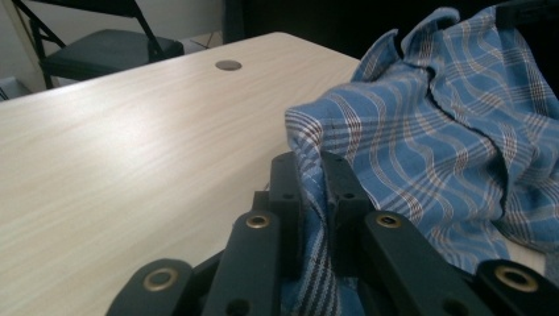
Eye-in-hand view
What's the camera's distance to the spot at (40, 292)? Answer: about 20.8 cm
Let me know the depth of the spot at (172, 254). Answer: about 24.2 cm
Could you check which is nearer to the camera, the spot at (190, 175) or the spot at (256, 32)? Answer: the spot at (190, 175)
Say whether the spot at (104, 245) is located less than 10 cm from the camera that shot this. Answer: nope
